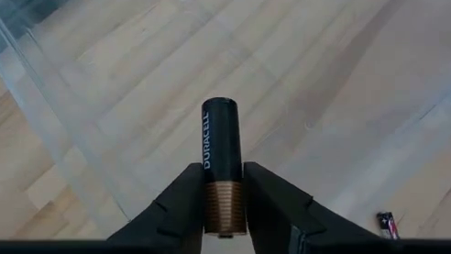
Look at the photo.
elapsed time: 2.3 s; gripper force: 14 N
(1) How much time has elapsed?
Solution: 2.3 s
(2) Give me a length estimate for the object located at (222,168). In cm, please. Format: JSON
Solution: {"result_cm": 4.9}
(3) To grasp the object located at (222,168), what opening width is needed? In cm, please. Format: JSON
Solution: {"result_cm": 1.4}
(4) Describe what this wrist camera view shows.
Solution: A dark gripper at the bottom of the view is holding a black and copper Duracell battery upright between its fingers. Below it is what looks like a clear plastic container or sheet over a light wood-plank surface. A small dark object with some red on it lies near the right edge.
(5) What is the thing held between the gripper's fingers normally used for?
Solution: It supplies electrical power to small portable devices.
